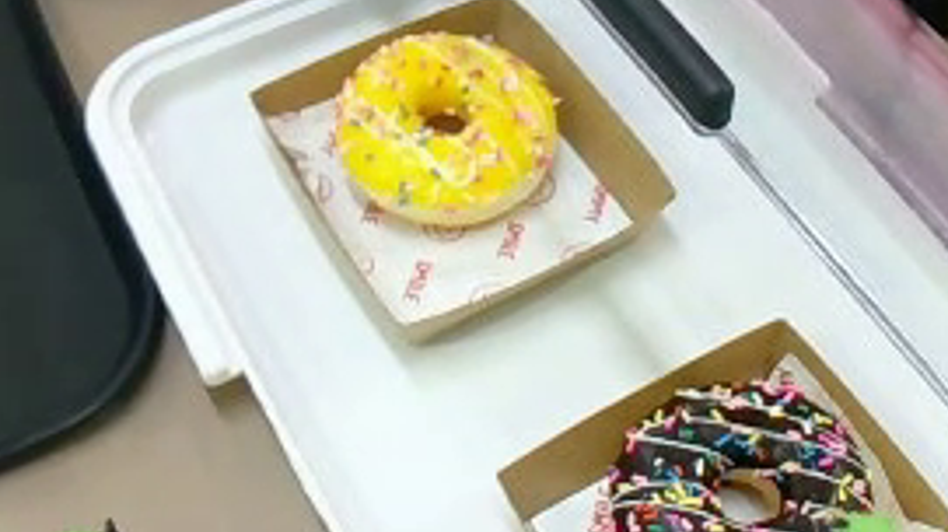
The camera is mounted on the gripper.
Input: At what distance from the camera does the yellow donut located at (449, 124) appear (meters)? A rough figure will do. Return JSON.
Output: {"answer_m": 0.54}
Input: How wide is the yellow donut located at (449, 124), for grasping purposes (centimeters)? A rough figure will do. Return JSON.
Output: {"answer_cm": 9}
